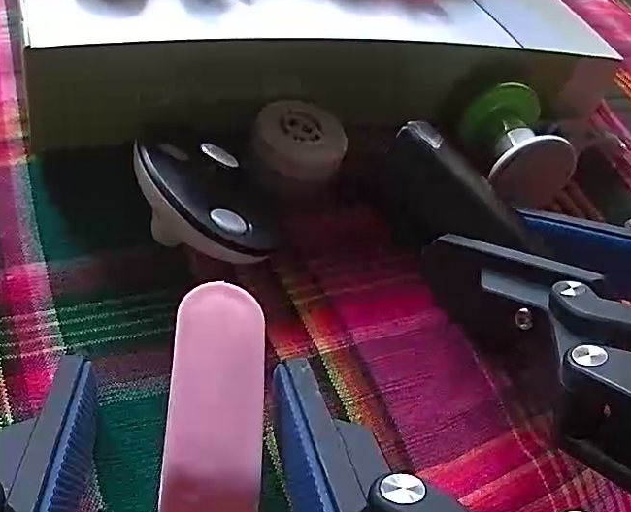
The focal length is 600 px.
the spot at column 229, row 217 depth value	138 millimetres
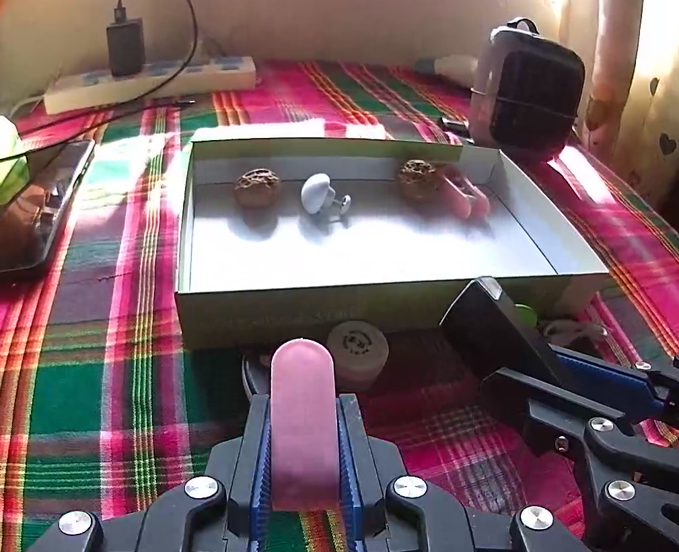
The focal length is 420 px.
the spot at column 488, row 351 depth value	140 millimetres
